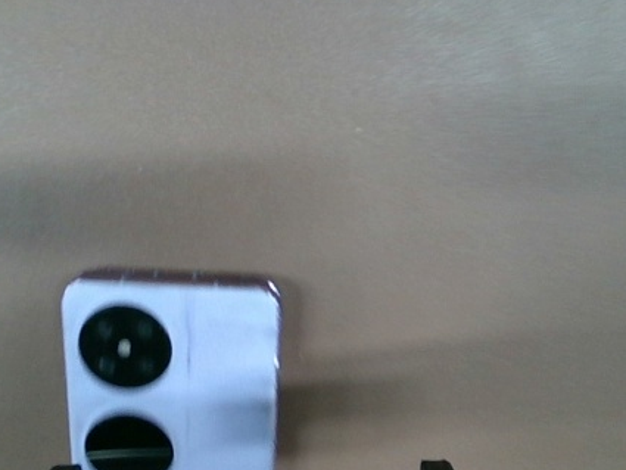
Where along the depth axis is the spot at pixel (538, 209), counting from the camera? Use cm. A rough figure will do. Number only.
19

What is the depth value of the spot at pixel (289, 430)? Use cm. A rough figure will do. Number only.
20

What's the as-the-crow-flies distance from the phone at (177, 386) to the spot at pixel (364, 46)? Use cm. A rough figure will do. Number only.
12

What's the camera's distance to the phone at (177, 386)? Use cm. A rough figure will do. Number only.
18

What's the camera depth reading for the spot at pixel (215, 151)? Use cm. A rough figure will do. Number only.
19

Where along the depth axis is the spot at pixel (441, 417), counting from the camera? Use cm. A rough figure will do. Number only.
20

